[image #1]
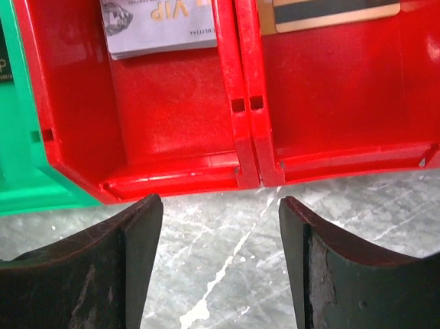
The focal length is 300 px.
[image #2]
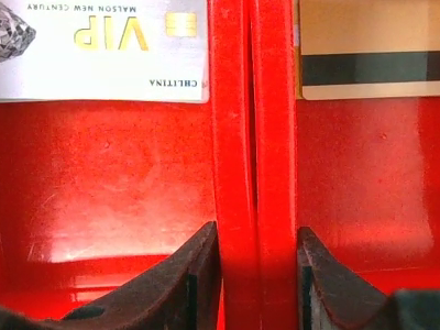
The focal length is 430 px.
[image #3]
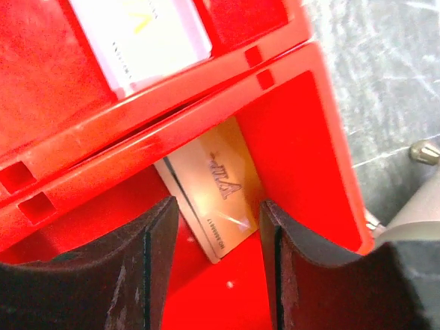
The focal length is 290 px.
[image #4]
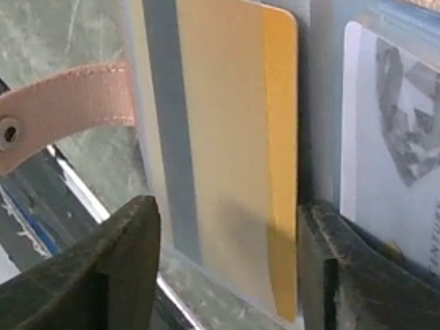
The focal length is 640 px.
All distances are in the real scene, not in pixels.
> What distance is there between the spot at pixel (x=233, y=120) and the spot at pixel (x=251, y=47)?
0.021 metres
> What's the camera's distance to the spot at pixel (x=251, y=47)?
0.131 metres
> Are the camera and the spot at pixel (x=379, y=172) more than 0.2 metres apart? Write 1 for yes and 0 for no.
0
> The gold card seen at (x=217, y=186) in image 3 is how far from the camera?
0.193 metres
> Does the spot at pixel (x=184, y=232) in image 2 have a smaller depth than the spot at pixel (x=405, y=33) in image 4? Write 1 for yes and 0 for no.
0
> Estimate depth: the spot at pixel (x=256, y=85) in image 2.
0.112 metres
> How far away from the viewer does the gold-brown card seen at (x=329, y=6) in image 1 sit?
0.208 metres
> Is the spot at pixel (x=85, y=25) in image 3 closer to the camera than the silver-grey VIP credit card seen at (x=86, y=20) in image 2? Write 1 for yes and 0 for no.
1
